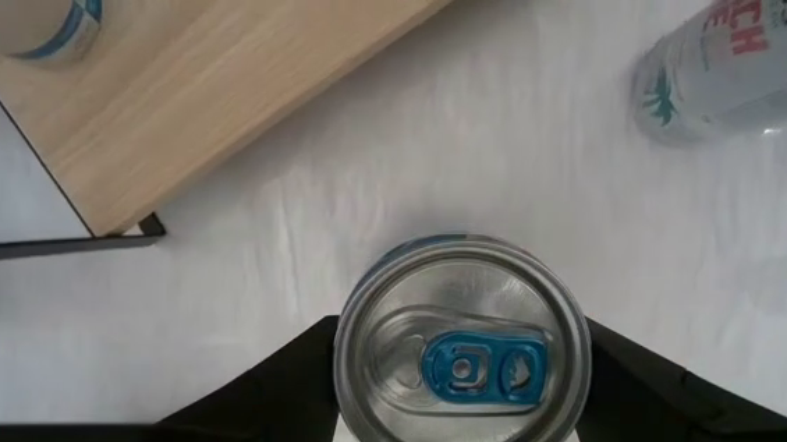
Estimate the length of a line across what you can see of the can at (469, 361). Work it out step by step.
Physical size ≈ 4.8 cm
Opposite edges: (334, 361), (589, 361)
Size in the image = 589 − 334 = 255 px
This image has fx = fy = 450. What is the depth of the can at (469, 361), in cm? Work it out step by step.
Distance from the camera = focal length × physical size ÷ size in the image = 450 × 4.8 ÷ 255 = 8.5 cm
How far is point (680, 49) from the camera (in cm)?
18.2
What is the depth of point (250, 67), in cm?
18.7
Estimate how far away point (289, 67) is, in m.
0.186
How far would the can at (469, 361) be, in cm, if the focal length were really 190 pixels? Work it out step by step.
Distance from the camera = focal length × physical size ÷ size in the image = 190 × 4.8 ÷ 255 = 3.6 cm
